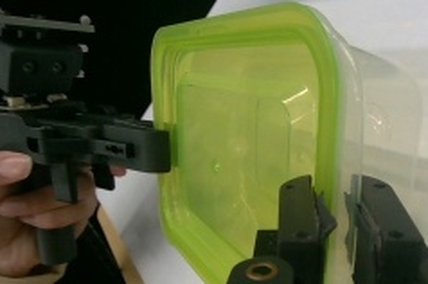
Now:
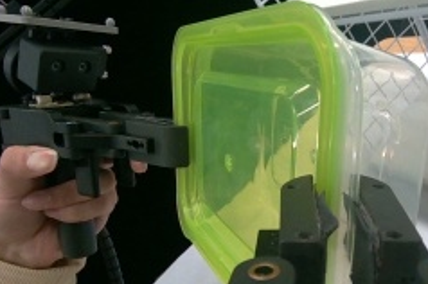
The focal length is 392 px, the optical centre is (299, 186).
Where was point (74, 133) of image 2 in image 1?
moved
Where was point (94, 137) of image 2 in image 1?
moved
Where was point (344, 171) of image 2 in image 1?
moved
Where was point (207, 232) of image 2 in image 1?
moved
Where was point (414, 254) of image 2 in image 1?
on the gripper
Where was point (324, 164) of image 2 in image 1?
moved
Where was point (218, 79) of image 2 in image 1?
moved
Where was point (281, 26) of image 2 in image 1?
moved
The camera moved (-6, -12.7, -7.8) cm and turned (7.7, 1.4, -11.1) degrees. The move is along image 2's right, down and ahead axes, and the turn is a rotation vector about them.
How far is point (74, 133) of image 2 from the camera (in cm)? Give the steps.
Match in image 1: it moved, so can't triangulate
Depth by eye: about 22.1 cm
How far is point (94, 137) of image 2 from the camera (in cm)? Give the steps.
Match in image 1: it moved, so can't triangulate
Depth by eye: about 22.5 cm
